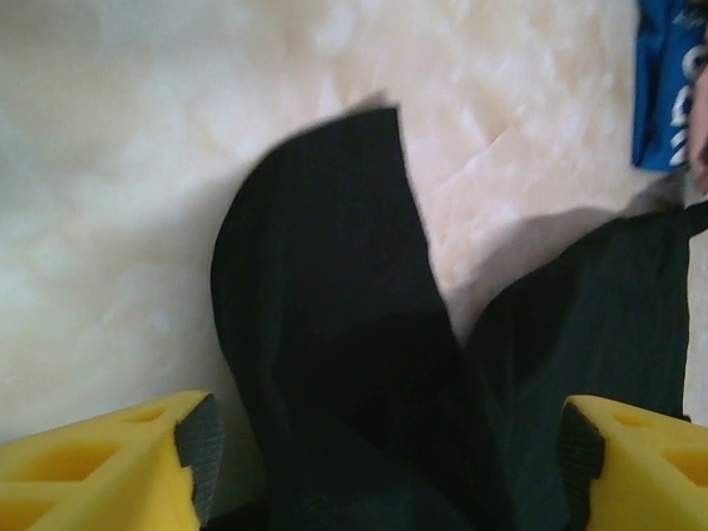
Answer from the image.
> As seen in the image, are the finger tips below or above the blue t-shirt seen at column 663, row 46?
Below
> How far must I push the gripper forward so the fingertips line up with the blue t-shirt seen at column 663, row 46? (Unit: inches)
About 12.7 inches
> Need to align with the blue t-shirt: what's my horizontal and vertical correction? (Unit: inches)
8.0 inches right and 1.6 inches up
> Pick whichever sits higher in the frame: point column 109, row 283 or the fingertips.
Point column 109, row 283
